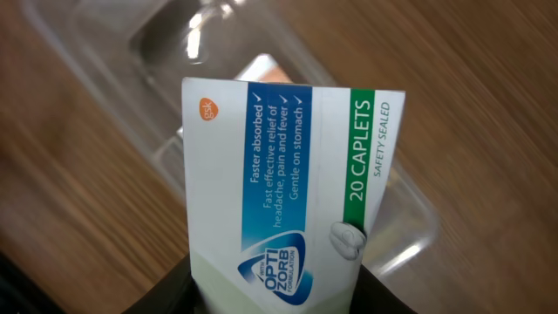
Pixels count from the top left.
Estimate the distance between the camera and point (89,34).
(A) 141 mm (B) 293 mm
-> B
Estimate the distance between the camera and point (230,169).
(A) 68 mm (B) 291 mm (C) 141 mm
-> A
Estimate the distance between the camera and point (520,228).
(A) 284 mm (B) 588 mm
-> A
Estimate the distance between the camera and point (113,292).
(A) 171 mm (B) 92 mm (C) 50 mm (D) 318 mm
-> D
Estimate the distance between the camera and point (393,64).
(A) 277 mm (B) 443 mm (C) 174 mm
-> A
Estimate the distance between the camera and point (417,113).
(A) 280 mm (B) 587 mm
-> A
